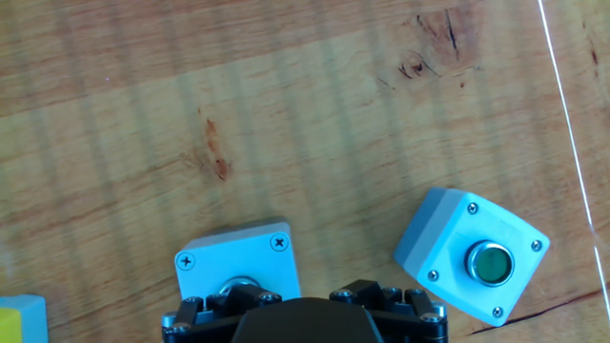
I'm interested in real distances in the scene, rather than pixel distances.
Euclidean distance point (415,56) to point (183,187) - 222 mm
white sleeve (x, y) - no white sleeve in view
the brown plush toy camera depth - brown plush toy not visible
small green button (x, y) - (472,255)
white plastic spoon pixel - no white plastic spoon in this image
